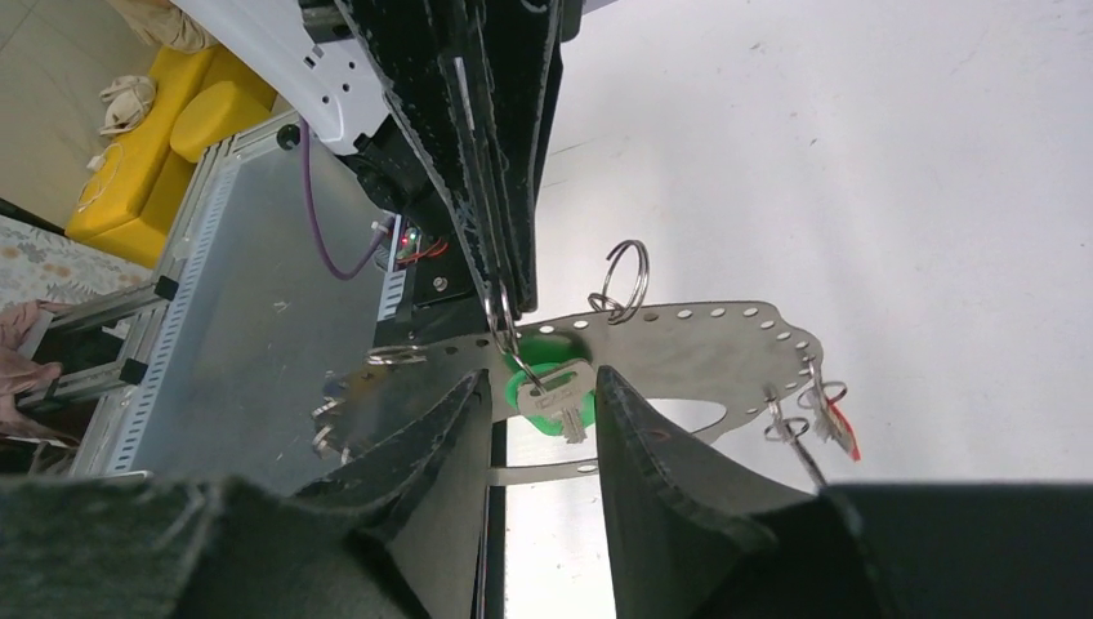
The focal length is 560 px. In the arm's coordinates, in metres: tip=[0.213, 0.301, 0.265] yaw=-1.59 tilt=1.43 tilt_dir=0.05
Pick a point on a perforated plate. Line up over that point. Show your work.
Perforated plate: at (696, 351)
Where the gripper would land: (571, 406)
Error right in the picture: about 0.038 m
Error up in the picture: about 0.011 m
Picture right, in the arm's axes = (cos(yaw), sin(yaw)) = (cos(-1.59), sin(-1.59)) = (-0.019, -1.000)
Picture up, in the arm's axes = (-sin(yaw), cos(yaw)) = (1.000, -0.019)
Move = error right * picture right + error up * picture up = 0.038 * (-0.019, -1.000) + 0.011 * (1.000, -0.019) = (0.010, -0.038) m
Target = tip + move = (0.213, 0.301) + (0.010, -0.038) = (0.223, 0.263) m
Length of the move = sqrt(0.010^2 + (-0.038)^2) = 0.039 m
Lined up already (within 0.02 m)? 0.039 >= 0.02, so no
